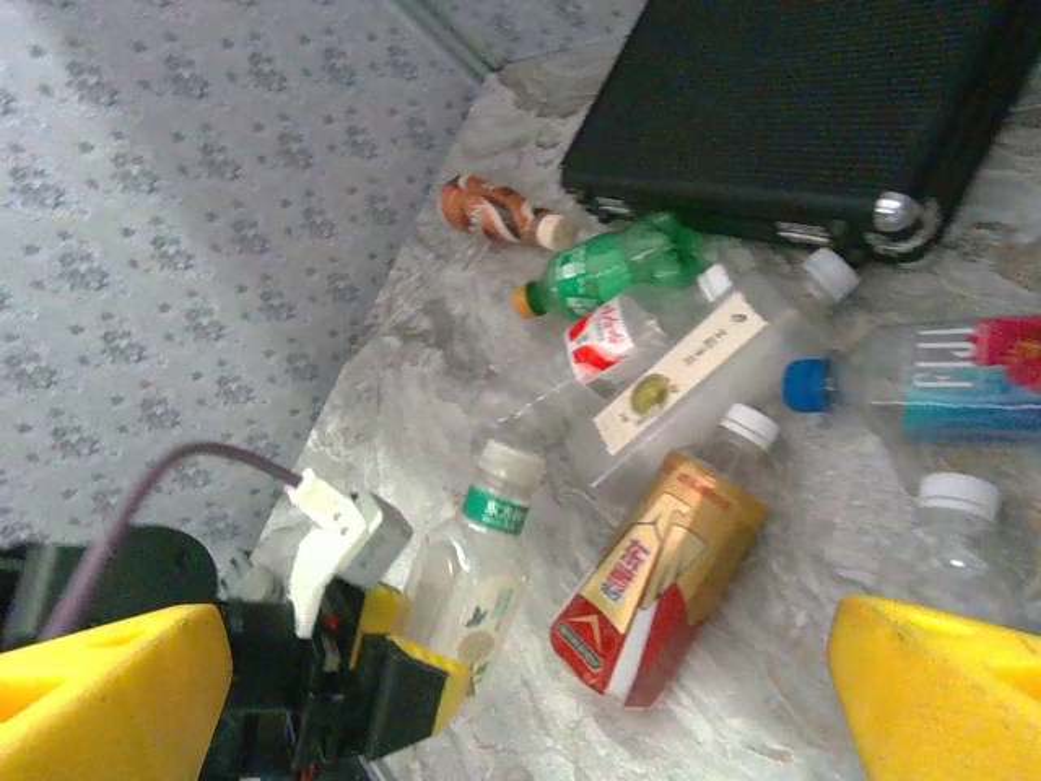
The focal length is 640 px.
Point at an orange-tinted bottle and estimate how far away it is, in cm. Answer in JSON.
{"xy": [475, 204], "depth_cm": 62.7}
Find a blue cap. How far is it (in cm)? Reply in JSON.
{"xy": [804, 391], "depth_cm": 35.2}
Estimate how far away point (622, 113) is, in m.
0.511
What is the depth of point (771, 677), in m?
0.348
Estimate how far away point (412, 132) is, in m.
0.841
